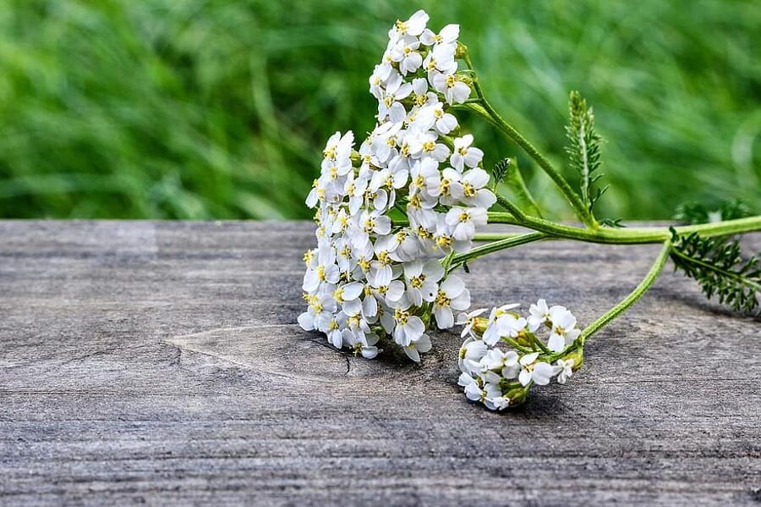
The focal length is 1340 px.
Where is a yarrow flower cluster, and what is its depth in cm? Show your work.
Pixel: (397, 203)
Edge pixels: (364, 355), (425, 13)
Size in the image = sqrt((425 - 364)**2 + (355 - 13)**2) = 347 px
Actual size ~ 5.0 cm
Depth = focal length * actual size / size in the image = 1340 * 5.0 / 347 = 19.3 cm
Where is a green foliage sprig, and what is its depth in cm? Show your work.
Pixel: (584, 149)
Edge pixels: (576, 91), (591, 212)
Size in the image = sqrt((591 - 576)**2 + (212 - 91)**2) = 122 px
Actual size ~ 2.0 cm
Depth = focal length * actual size / size in the image = 1340 * 2.0 / 122 = 22.0 cm
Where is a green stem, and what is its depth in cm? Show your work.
Pixel: (529, 149)
Edge pixels: (463, 56), (597, 225)
Size in the image = sqrt((597 - 463)**2 + (225 - 56)**2) = 216 px
Actual size ~ 3.2 cm
Depth = focal length * actual size / size in the image = 1340 * 3.2 / 216 = 19.9 cm
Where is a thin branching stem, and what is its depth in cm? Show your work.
Pixel: (632, 295)
Edge pixels: (582, 343), (670, 241)
Size in the image = sqrt((670 - 582)**2 + (343 - 241)**2) = 135 px
Actual size ~ 2.0 cm
Depth = focal length * actual size / size in the image = 1340 * 2.0 / 135 = 19.9 cm
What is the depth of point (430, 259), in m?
0.19
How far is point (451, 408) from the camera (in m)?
0.19
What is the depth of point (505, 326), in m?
0.18
